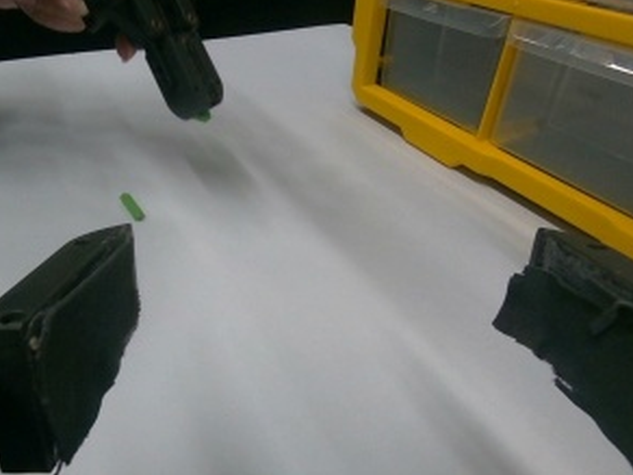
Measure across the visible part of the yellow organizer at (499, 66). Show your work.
True size: about 10.9 cm
Edges: (525, 193), (619, 12)
Size in the image = sqrt((619 - 525)^2 + (193 - 12)^2) = 204 px
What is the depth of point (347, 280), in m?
0.245
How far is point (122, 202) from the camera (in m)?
0.295
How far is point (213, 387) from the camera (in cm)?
19.3
